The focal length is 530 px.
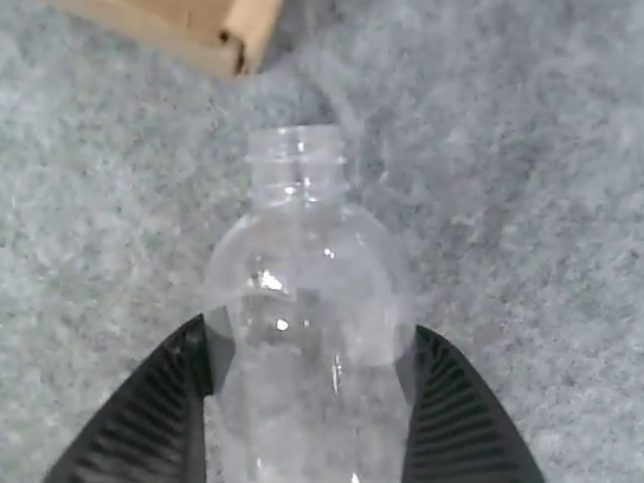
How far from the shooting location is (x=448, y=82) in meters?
0.127

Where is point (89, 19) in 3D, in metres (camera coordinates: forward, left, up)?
(0.110, 0.047, 0.045)

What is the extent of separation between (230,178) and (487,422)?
2.95 inches

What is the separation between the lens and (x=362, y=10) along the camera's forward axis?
12.0 cm

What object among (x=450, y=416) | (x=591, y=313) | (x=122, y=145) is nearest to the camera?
(x=450, y=416)

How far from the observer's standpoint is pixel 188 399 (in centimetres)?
9.8

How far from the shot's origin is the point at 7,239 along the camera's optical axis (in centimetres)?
12.1

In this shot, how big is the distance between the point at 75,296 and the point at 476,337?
103 mm

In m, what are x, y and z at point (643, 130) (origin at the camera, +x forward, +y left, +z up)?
(0.138, -0.083, 0.029)

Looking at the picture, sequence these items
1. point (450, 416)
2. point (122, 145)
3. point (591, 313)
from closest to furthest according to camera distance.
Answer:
point (450, 416), point (122, 145), point (591, 313)

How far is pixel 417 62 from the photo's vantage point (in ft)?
0.409

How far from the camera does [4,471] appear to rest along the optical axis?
0.132 m

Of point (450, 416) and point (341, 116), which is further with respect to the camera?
point (341, 116)

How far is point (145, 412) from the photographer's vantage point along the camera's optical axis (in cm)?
9.2

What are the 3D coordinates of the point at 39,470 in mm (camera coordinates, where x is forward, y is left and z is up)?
(133, 71, -57)

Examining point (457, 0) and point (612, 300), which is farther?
point (612, 300)

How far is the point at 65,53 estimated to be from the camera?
11.4 centimetres

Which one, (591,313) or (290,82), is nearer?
(290,82)

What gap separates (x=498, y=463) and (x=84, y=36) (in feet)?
0.375

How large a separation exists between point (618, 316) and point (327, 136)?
0.099 meters

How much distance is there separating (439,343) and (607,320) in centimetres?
6.4

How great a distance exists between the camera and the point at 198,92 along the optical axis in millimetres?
120

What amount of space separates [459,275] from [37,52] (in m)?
0.110
